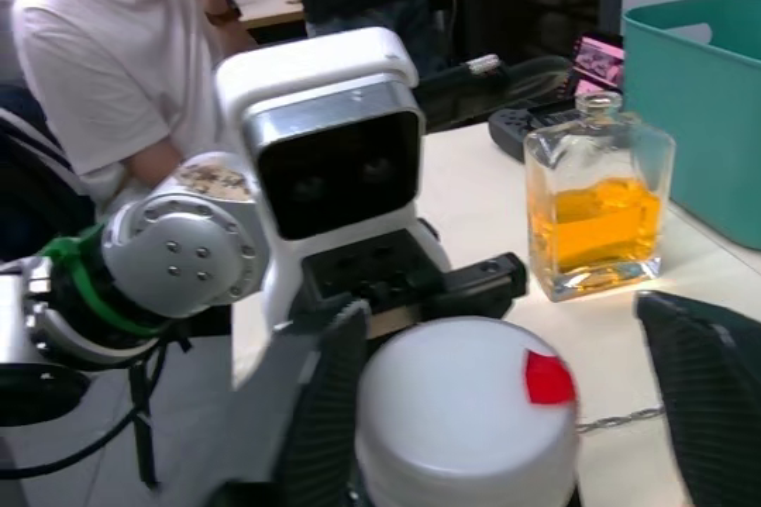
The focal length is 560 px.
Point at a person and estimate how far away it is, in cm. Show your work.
Pixel: (97, 54)
Edge pixels: (31, 92), (237, 18)
Size in pixels = sqrt((237 - 31)^2 + (92 - 18)^2) = 219 px
True size: about 34.0 cm
Depth = focal length * true size / size in pixels = 560 * 34.0 / 219 = 86.9 cm
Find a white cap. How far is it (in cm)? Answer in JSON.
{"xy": [467, 427], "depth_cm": 9.1}
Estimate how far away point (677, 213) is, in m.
0.497
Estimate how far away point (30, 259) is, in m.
0.263
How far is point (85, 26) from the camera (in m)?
0.811
